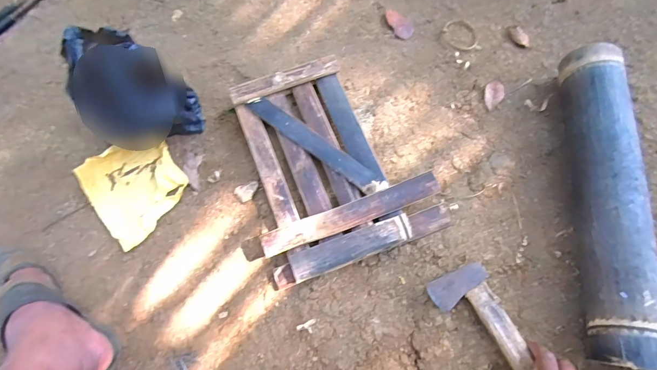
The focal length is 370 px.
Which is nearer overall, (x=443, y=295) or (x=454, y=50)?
(x=443, y=295)

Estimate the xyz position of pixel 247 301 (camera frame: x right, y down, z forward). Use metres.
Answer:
(-0.125, 0.180, 0.574)

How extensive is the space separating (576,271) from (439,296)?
213mm

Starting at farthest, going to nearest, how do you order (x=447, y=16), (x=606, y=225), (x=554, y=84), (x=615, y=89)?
(x=447, y=16)
(x=554, y=84)
(x=615, y=89)
(x=606, y=225)

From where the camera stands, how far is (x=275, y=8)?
75.7 cm

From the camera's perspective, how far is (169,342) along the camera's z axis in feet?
1.88

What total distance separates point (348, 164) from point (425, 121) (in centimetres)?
17.3

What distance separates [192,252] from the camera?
1.979ft

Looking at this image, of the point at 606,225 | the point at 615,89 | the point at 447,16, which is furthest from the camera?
the point at 447,16

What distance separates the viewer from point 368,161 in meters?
0.60

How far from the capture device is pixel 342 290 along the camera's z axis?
0.57 metres

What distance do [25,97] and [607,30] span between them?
1.13 meters

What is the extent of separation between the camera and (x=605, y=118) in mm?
543

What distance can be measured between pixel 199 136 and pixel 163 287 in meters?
0.27

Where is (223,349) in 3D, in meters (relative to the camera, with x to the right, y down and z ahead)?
(-0.157, 0.246, 0.560)

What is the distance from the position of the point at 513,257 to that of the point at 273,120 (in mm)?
443

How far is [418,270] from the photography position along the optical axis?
0.57 metres

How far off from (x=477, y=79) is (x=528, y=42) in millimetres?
132

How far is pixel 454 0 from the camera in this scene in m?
0.73

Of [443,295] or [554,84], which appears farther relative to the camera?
[554,84]

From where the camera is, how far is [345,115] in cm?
63.5

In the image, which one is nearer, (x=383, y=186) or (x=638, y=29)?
(x=383, y=186)

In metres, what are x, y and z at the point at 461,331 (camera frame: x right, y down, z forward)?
(0.197, 0.216, 0.544)
